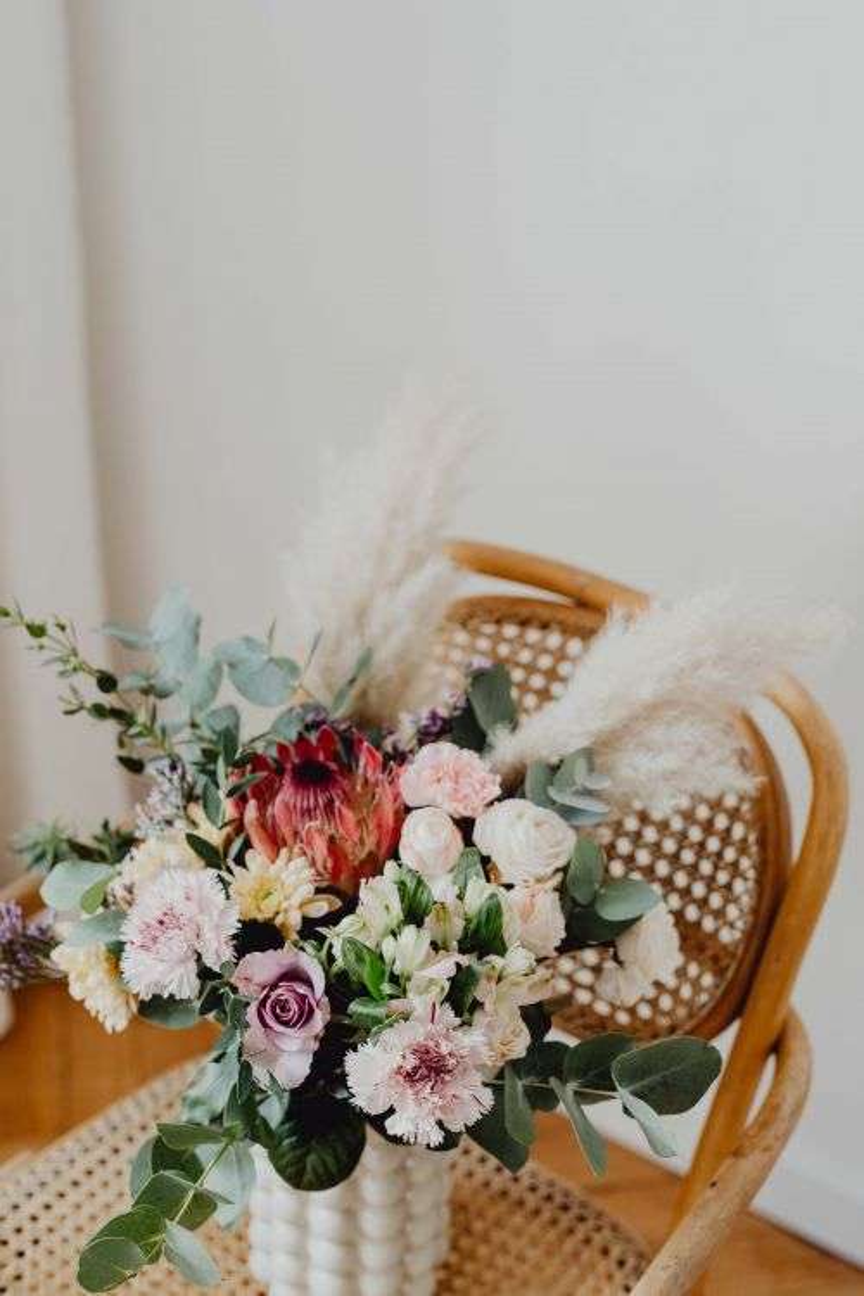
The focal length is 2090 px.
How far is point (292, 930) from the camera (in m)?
1.10
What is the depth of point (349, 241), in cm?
176.4
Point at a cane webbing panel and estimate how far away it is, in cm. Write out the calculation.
Pixel: (631, 842)
Opposite edges: (500, 597), (731, 1018)
Apparent size = sqrt((731 - 500)^2 + (1018 - 597)^2) = 480 px
Real size: about 32.0 cm
Depth = focal length * real size / apparent size = 2090 * 32.0 / 480 = 139.3 cm
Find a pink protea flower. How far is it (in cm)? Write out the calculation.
Pixel: (327, 806)
Opposite edges: (253, 768), (398, 840)
Apparent size = sqrt((398 - 253)^2 + (840 - 768)^2) = 162 px
Real size: about 8.8 cm
Depth = focal length * real size / apparent size = 2090 * 8.8 / 162 = 113.5 cm
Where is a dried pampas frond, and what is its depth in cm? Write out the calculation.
Pixel: (669, 697)
Opposite edges: (503, 773), (838, 614)
Apparent size = sqrt((838 - 503)^2 + (773 - 614)^2) = 371 px
Real size: about 20.2 cm
Depth = focal length * real size / apparent size = 2090 * 20.2 / 371 = 113.8 cm
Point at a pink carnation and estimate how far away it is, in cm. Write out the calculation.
Pixel: (422, 1077)
Opposite edges: (348, 1086), (482, 1068)
Apparent size = sqrt((482 - 348)^2 + (1086 - 1068)^2) = 135 px
Real size: about 6.8 cm
Depth = focal length * real size / apparent size = 2090 * 6.8 / 135 = 105.3 cm
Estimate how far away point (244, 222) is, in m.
1.85
